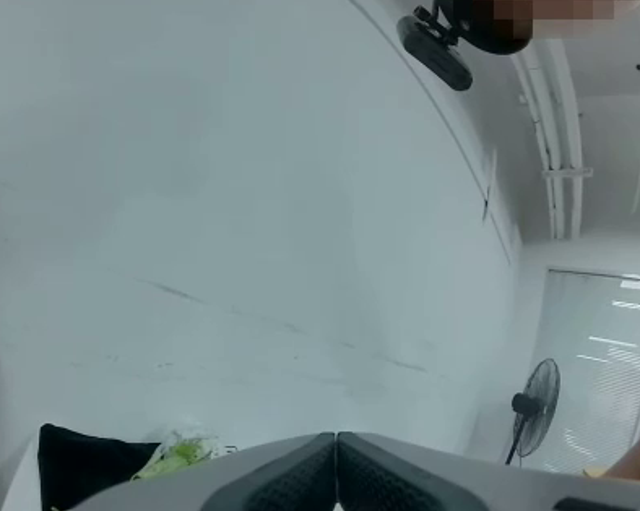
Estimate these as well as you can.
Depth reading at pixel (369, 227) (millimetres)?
714 mm
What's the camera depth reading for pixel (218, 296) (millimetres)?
451 mm
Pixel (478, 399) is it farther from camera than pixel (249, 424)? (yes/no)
yes
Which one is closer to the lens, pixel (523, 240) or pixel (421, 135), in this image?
pixel (421, 135)
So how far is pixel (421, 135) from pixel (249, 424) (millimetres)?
1144 mm
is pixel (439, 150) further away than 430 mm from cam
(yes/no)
yes
